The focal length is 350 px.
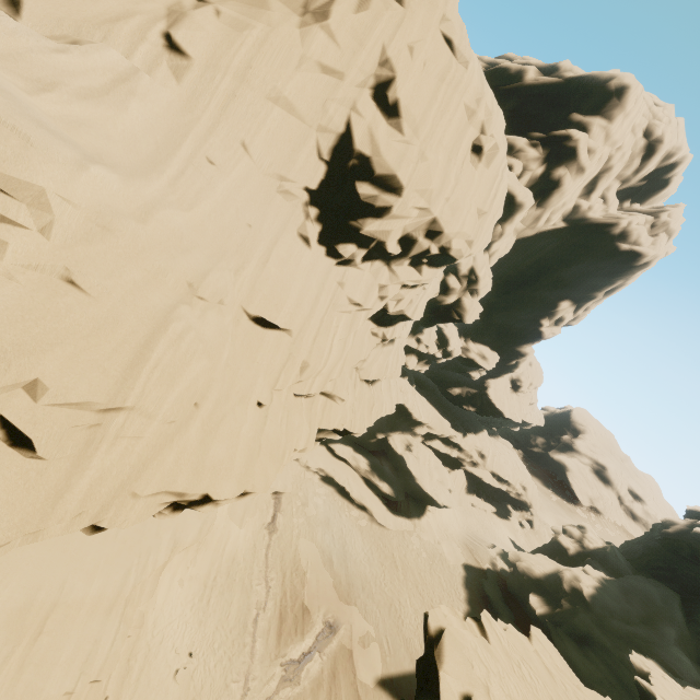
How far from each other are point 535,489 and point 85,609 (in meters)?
55.7

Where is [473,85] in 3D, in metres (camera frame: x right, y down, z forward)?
(5.47, -11.74, 15.55)

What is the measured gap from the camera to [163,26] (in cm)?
835

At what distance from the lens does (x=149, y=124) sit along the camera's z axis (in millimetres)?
7871

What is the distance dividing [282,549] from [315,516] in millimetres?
4577

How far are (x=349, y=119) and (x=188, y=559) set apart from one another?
26737 millimetres

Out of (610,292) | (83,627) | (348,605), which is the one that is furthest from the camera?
(610,292)

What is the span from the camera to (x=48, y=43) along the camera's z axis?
5.98m

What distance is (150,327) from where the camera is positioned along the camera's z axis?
6.50m

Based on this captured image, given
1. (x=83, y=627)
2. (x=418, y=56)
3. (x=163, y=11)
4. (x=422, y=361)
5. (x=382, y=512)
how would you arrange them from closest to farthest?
(x=163, y=11) < (x=418, y=56) < (x=83, y=627) < (x=382, y=512) < (x=422, y=361)

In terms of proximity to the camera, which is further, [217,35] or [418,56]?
[418,56]

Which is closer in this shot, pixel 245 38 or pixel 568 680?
pixel 245 38

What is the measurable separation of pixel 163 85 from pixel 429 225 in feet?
33.9

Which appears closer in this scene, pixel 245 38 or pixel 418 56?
pixel 245 38

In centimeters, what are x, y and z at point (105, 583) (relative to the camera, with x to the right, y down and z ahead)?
(-1240, 1184, 1775)

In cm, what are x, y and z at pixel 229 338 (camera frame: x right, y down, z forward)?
(-318, -30, 920)

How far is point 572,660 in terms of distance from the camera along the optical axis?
23.2 m

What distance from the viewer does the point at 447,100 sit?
48.7 ft

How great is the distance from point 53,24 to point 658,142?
145 ft

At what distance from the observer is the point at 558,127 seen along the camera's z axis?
94.2ft

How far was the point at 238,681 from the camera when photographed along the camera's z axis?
66.1 ft

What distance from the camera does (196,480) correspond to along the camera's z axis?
306 inches

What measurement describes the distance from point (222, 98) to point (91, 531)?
1075cm
